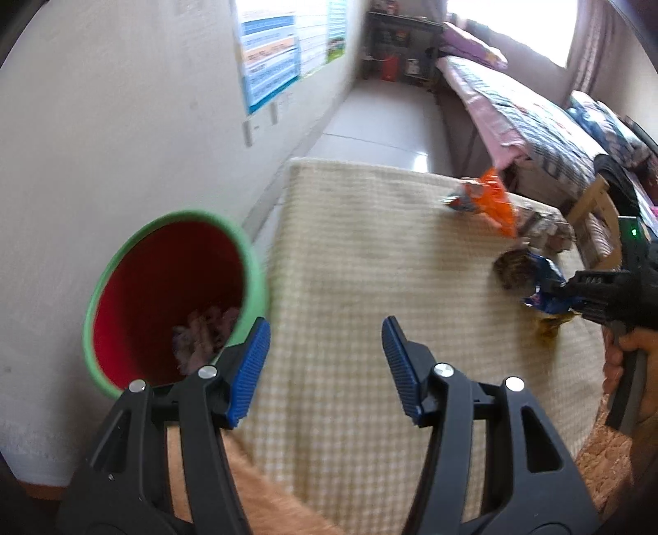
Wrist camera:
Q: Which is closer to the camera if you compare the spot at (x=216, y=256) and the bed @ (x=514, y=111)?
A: the spot at (x=216, y=256)
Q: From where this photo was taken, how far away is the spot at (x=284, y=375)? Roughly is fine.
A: approx. 21 cm
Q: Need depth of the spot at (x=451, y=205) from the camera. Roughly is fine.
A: approx. 32 cm
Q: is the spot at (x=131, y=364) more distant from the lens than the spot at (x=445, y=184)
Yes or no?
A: no
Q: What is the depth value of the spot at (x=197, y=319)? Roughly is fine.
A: approx. 41 cm
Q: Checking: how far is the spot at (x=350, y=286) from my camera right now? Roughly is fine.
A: approx. 27 cm
